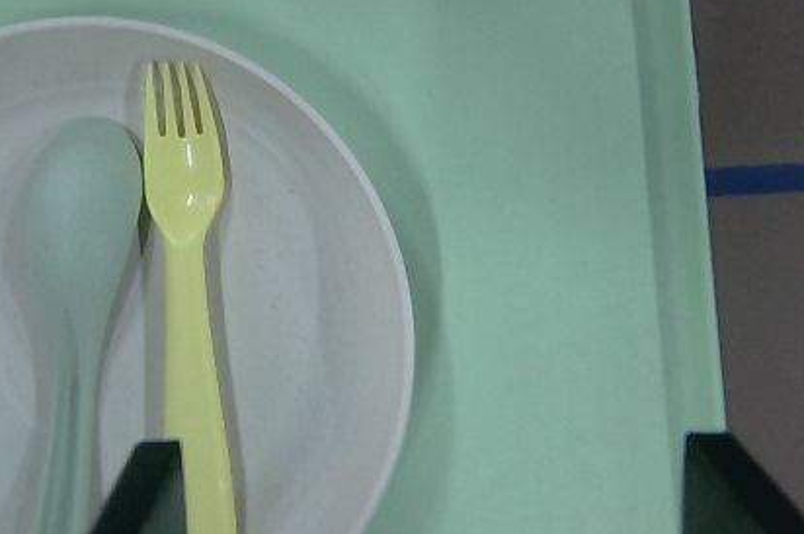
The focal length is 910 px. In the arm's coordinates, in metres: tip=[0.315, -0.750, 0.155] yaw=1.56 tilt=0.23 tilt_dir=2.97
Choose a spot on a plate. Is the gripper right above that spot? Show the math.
Plate: pixel (321, 314)
Where the gripper would land: (390, 373)
Gap right in the picture ~ -0.021 m
Gap up in the picture ~ 0.017 m
Picture right, in the arm's axes = (cos(yaw), sin(yaw)) = (cos(1.56), sin(1.56)) = (0.011, 1.000)
Picture up, in the arm's axes = (-sin(yaw), cos(yaw)) = (-1.000, 0.011)
Move = gap right * picture right + gap up * picture up = -0.021 * (0.011, 1.000) + 0.017 * (-1.000, 0.011) = (-0.017, -0.021) m
Target = tip + move = (0.315, -0.750) + (-0.017, -0.021) = (0.298, -0.771) m
Length of the move = sqrt((-0.017)**2 + (-0.021)**2) = 0.027 m
Lined up (within 0.02 m)? 0.027 >= 0.02, so no
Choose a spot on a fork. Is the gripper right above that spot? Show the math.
Fork: pixel (196, 351)
Where the gripper would land: (390, 373)
Gap right in the picture ~ -0.061 m
Gap up in the picture ~ 0.006 m
Picture right, in the arm's axes = (cos(yaw), sin(yaw)) = (cos(1.56), sin(1.56)) = (0.011, 1.000)
Picture up, in the arm's axes = (-sin(yaw), cos(yaw)) = (-1.000, 0.011)
Move = gap right * picture right + gap up * picture up = -0.061 * (0.011, 1.000) + 0.006 * (-1.000, 0.011) = (-0.007, -0.061) m
Target = tip + move = (0.315, -0.750) + (-0.007, -0.061) = (0.308, -0.811) m
Length of the move = sqrt((-0.007)**2 + (-0.061)**2) = 0.061 m
Lined up (within 0.02 m)? 0.061 >= 0.02, so no
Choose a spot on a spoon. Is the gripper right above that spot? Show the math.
Spoon: pixel (75, 256)
Where the gripper would land: (390, 373)
Gap right in the picture ~ -0.096 m
Gap up in the picture ~ 0.038 m
Picture right, in the arm's axes = (cos(yaw), sin(yaw)) = (cos(1.56), sin(1.56)) = (0.011, 1.000)
Picture up, in the arm's axes = (-sin(yaw), cos(yaw)) = (-1.000, 0.011)
Move = gap right * picture right + gap up * picture up = -0.096 * (0.011, 1.000) + 0.038 * (-1.000, 0.011) = (-0.039, -0.096) m
Target = tip + move = (0.315, -0.750) + (-0.039, -0.096) = (0.276, -0.846) m
Length of the move = sqrt((-0.039)**2 + (-0.096)**2) = 0.104 m
Lined up (within 0.02 m)? 0.104 >= 0.02, so no
